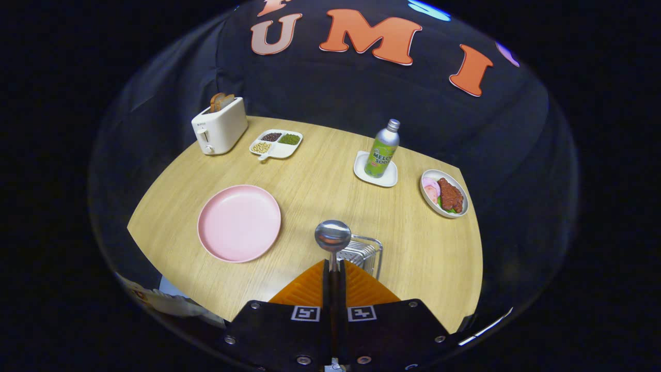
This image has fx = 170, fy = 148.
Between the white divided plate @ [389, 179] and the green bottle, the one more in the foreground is the green bottle.
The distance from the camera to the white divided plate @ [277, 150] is 493 millimeters.
